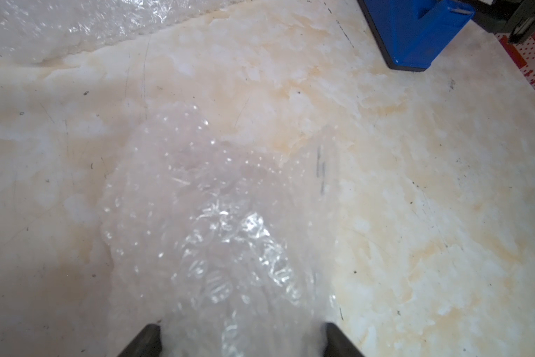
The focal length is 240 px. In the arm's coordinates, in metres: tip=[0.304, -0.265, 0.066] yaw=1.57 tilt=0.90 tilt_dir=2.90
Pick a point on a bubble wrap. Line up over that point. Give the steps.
Bubble wrap: pixel (70, 31)
Spot straight below the gripper: (212, 326)
Gap right in the image ≈ -0.110 m
Gap up in the image ≈ 0.176 m
Image right, in the arm's axes = (cos(yaw), sin(yaw)) = (cos(1.57), sin(1.57)) = (0.001, 1.000)
Image up, in the arm's axes = (-sin(yaw), cos(yaw)) = (-1.000, 0.001)
Move = gap right · image right + gap up · image up = -0.110 · (0.001, 1.000) + 0.176 · (-1.000, 0.001) = (-0.176, -0.110) m
New position = tip + move = (0.304, -0.265) + (-0.176, -0.110) = (0.128, -0.375) m
Distance to move = √((-0.176)² + (-0.110)²) = 0.208 m
Lined up before moving (within 0.02 m)? 0.208 ≥ 0.02, so no
